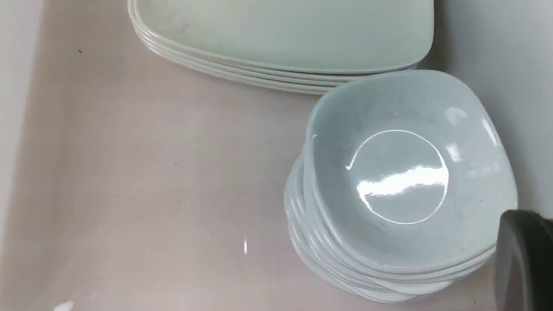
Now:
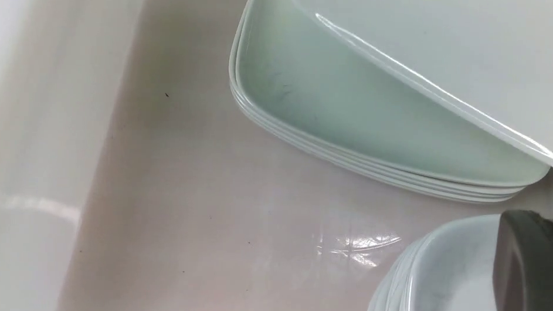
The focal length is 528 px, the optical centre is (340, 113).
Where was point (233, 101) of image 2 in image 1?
[144, 48]
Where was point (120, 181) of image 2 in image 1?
[48, 129]
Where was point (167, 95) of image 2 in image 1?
[80, 51]
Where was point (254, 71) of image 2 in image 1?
[153, 10]
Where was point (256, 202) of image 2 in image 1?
[179, 128]
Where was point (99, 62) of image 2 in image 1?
[8, 24]
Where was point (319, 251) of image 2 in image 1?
[244, 159]
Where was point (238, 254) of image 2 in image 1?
[169, 174]
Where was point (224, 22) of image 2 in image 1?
out of view
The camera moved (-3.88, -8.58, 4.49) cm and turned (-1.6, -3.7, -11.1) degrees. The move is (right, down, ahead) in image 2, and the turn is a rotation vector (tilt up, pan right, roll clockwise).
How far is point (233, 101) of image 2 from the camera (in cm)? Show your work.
In image 1: (144, 48)
Lens distortion: small
Without the rotation = (144, 48) rotated by (1.6, 3.7, 11.1) degrees = (198, 2)
Disparity in y = 2 - 101 = -99 px
Pixels from centre = 2 - 113 = -111 px
Depth = (focal length · move down - pixels from centre · move ahead) / disparity = (528 · (-8.58) - (-111) · 4.49) / (-99) = (-4530.24 - (-498.39)) / (-99) = -4031.85 / (-99) = 40.7 cm
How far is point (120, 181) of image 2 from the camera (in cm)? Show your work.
In image 1: (48, 129)
Lens distortion: small
Without the rotation = (48, 129) rotated by (1.6, 3.7, 11.1) degrees = (94, 63)
Disparity in y = 63 - 181 = -118 px
Pixels from centre = 63 - 113 = -50 px
Depth = (focal length · move down - pixels from centre · move ahead) / disparity = (528 · (-8.58) - (-50) · 4.49) / (-118) = (-4530.24 - (-224.5)) / (-118) = -4305.74 / (-118) = 36.5 cm
